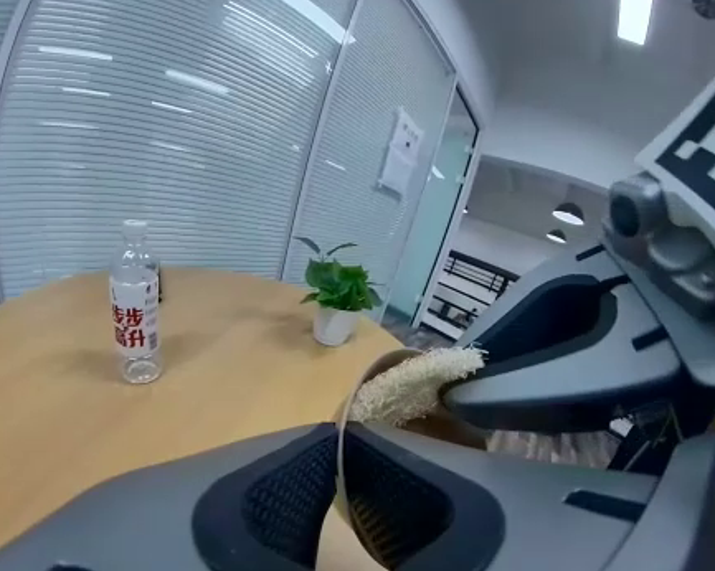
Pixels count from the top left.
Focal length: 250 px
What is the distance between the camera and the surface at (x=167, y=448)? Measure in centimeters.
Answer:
I'd say 21 centimeters.
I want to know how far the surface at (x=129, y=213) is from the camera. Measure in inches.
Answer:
I'd estimate 22 inches.
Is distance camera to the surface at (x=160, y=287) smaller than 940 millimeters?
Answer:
yes
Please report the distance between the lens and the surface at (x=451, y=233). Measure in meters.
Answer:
I'd say 2.60 meters.
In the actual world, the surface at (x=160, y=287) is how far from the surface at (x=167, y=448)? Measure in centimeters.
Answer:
It comes to 47 centimeters.
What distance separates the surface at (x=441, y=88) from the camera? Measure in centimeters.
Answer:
Its depth is about 154 centimeters.
